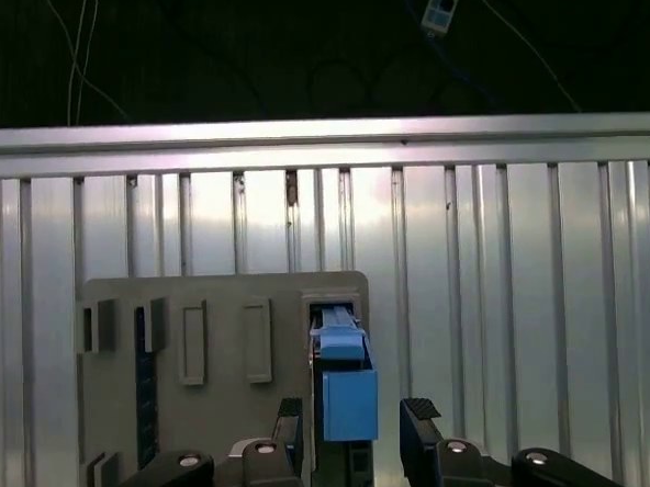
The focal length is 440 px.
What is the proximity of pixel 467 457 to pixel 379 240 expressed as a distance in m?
0.228

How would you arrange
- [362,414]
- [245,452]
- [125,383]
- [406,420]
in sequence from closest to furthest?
[245,452]
[406,420]
[362,414]
[125,383]

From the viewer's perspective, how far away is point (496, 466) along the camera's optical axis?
11.2 cm

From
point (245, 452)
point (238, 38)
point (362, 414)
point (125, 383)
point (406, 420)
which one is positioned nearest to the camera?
point (245, 452)

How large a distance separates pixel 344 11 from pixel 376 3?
0.088 metres

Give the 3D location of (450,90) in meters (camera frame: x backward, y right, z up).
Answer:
(-1.172, 0.339, 0.413)

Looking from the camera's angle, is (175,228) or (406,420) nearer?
(406,420)

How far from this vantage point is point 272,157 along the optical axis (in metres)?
0.329

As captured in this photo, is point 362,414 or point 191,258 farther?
point 191,258

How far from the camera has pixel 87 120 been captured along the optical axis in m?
1.176

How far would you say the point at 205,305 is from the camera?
1.026 feet

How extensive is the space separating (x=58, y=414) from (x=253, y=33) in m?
1.101

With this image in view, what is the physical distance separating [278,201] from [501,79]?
3.526 ft

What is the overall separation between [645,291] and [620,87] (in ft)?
3.726

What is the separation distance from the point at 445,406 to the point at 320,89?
100.7 centimetres

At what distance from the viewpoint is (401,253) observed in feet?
1.084

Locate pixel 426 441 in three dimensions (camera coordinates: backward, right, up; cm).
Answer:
(-12.2, 2.9, -5.6)

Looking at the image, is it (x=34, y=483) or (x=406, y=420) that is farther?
(x=34, y=483)

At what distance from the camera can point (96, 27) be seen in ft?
3.886

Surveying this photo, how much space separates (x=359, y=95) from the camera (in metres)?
1.169

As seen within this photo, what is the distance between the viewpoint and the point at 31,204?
325 mm

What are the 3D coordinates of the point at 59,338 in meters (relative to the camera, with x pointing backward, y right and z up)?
(-0.321, -0.197, -0.071)

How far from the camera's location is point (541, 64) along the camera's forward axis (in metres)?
1.182
